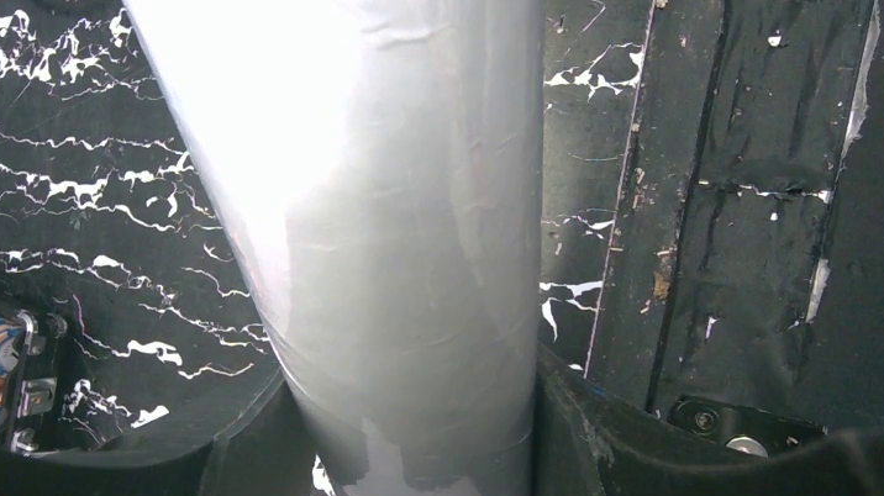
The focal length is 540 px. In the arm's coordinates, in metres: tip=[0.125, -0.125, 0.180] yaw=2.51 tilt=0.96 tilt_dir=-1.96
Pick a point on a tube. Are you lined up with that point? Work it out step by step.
Tube: at (352, 85)
Where the gripper would land if lowered vertically: (518, 324)
Gap right in the image ~ 0.021 m, after correcting for the viewing angle (in raw pixels, the point is left of the landing spot)
Gap up in the image ~ 0.038 m
Image right, in the arm's axes = (cos(yaw), sin(yaw)) = (cos(2.51), sin(2.51)) = (-0.807, 0.590)
Image up, in the arm's axes = (-sin(yaw), cos(yaw)) = (-0.590, -0.807)
Move = gap right * image right + gap up * image up = 0.021 * (-0.807, 0.590) + 0.038 * (-0.590, -0.807) = (-0.039, -0.018) m
Goal = tip + move = (0.125, -0.125) + (-0.039, -0.018) = (0.086, -0.143) m
Distance to move = sqrt((-0.039)**2 + (-0.018)**2) = 0.043 m
Lined up (within 0.02 m)? 0.043 >= 0.02, so no
